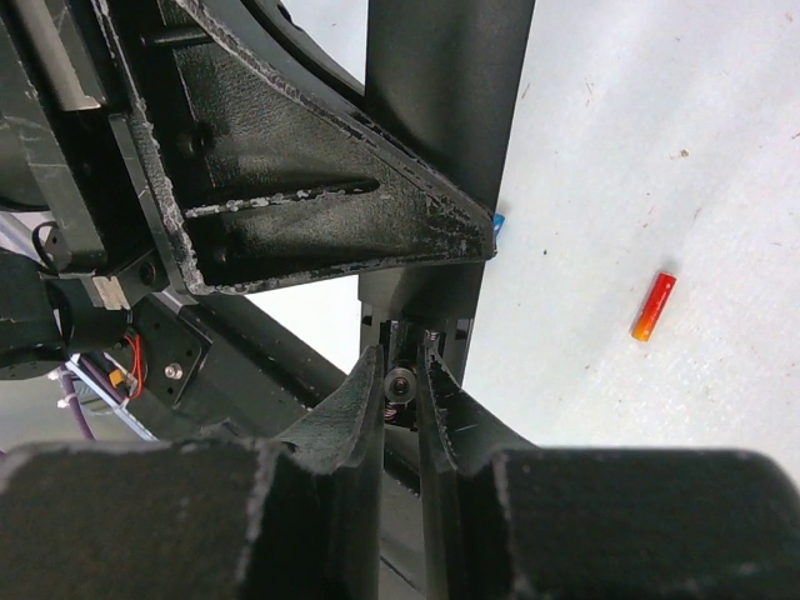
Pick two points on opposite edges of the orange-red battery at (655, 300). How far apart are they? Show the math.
True size ≈ 4.4 cm
Opposite edges: (638, 340), (668, 274)
Size in the image = √((668 - 638)² + (340 - 274)²) = 72 px
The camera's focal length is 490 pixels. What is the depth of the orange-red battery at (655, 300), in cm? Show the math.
Distance from the camera = focal length · true size / size in the image = 490 · 4.4 / 72 = 29.9 cm
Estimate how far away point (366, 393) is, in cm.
10.5
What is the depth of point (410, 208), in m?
0.13
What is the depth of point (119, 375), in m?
0.44
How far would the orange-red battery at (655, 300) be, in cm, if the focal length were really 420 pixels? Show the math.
Distance from the camera = focal length · true size / size in the image = 420 · 4.4 / 72 = 25.7 cm
